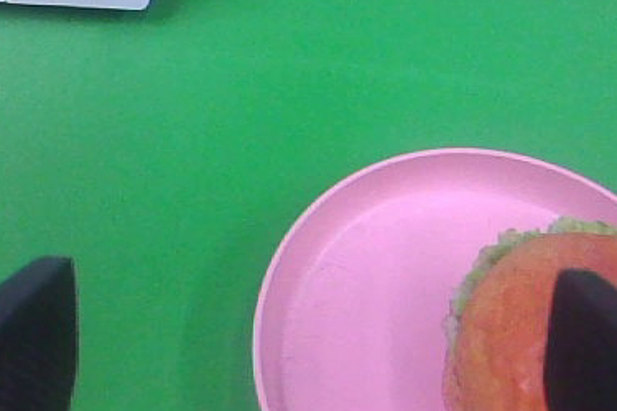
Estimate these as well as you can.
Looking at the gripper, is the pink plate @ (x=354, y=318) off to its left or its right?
right

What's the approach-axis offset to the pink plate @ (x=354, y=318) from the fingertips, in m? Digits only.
0.209

